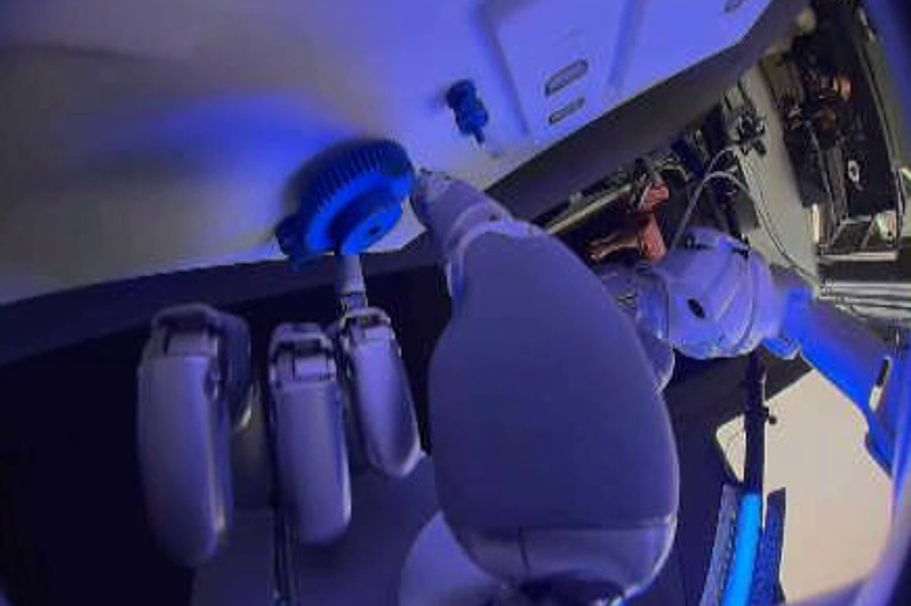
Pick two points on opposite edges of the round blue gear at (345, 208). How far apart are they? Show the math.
Real span ≈ 7.2 cm
Endpoints: (296, 259), (403, 151)
Span in pixels = sqrt((403 - 296)^2 + (259 - 151)^2) = 152 px
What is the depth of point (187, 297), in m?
0.157
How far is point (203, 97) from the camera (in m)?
0.053
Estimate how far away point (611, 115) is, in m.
0.197
